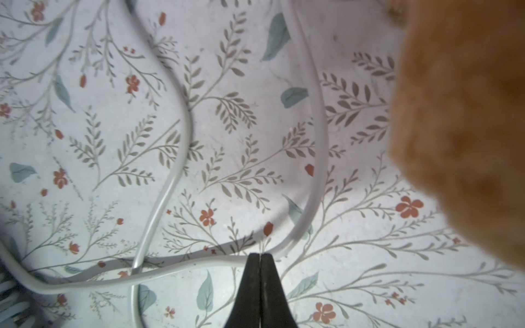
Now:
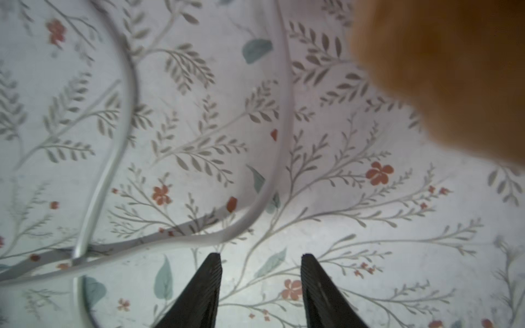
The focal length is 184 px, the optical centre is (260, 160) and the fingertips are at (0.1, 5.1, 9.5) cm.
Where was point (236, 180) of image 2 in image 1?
[272, 208]
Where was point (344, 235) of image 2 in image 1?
[374, 264]
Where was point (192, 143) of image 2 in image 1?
[235, 174]
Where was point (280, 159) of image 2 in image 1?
[317, 191]
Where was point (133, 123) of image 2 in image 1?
[187, 156]
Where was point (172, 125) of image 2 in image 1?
[219, 159]
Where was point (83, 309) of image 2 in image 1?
[137, 313]
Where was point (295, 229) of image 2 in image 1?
[327, 255]
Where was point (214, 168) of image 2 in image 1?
[253, 196]
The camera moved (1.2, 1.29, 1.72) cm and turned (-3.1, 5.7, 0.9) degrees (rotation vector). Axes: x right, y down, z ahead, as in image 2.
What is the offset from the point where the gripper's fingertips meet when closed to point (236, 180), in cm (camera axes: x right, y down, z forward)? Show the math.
Match in image 1: (272, 208)
Lens distortion: small
Corrected for the turn = (272, 208) rotated by (3.1, -5.7, -0.9) degrees = (254, 197)
Parallax in x = 254 - 236 = 18 px
Pixels from centre = 254 - 260 = -6 px
Depth = (focal length * move right - pixels from centre * move ahead) / parallax = (184 * 1.2 - (-6) * 1.72) / 18 = (220.8 - (-10.32)) / 18 = 231.12 / 18 = 12.8 cm
Right of the camera = (x - centre x) * depth / focal length = (236 - 260) * 12.8 / 184 = -1.7 cm
Down from the camera = (y - centre y) * depth / focal length = (180 - 160) * 12.8 / 184 = 1.4 cm
From the fingertips = (right, down, depth) - fingertips = (-1.7, 1.4, 12.8) - (0.1, 5.1, 9.5) = (-1.8, -3.7, 3.3) cm
Between the fingers? no
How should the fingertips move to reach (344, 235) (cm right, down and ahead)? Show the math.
Match in image 1: (374, 264)
Lens distortion: small, but non-square pixels can throw off triangulation
Depth by eye ~ 11.8 cm
Right of the camera ~ 5.4 cm
Down from the camera ~ 4.5 cm
From the fingertips = (right, down, depth) - fingertips = (5.4, 4.5, 11.8) - (0.1, 5.1, 9.5) = (5.3, -0.6, 2.3) cm
Between the fingers? no
